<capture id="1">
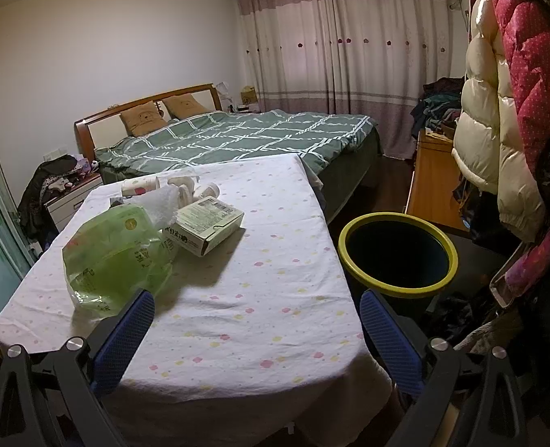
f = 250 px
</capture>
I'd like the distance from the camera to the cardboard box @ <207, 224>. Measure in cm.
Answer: Around 34.1 cm
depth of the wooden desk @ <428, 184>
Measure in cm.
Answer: Around 90.5 cm
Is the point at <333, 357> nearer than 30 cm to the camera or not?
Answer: Yes
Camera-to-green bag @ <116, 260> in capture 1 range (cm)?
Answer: Around 24.7 cm
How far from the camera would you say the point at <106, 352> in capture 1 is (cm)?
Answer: Around 6.2 cm
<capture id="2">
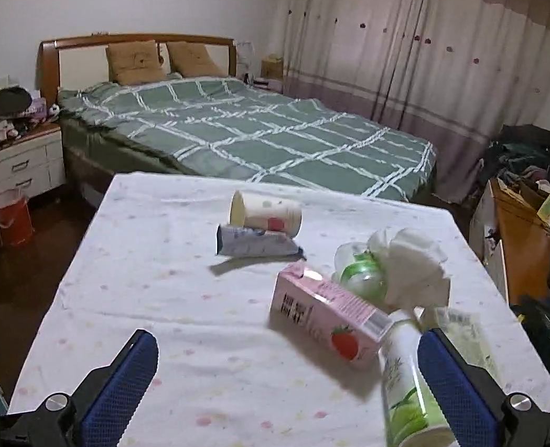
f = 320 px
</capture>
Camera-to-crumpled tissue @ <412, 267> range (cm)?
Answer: Around 33.0 cm
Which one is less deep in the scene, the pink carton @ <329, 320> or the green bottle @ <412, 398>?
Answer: The green bottle
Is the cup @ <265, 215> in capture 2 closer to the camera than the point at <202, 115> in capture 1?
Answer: Yes
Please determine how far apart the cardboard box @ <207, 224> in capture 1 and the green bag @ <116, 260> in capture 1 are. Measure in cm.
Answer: Around 13.7 cm
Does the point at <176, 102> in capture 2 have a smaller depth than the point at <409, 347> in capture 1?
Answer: No
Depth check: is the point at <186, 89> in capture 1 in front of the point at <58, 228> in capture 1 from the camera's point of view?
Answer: No
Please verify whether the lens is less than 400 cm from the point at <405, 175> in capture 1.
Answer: Yes
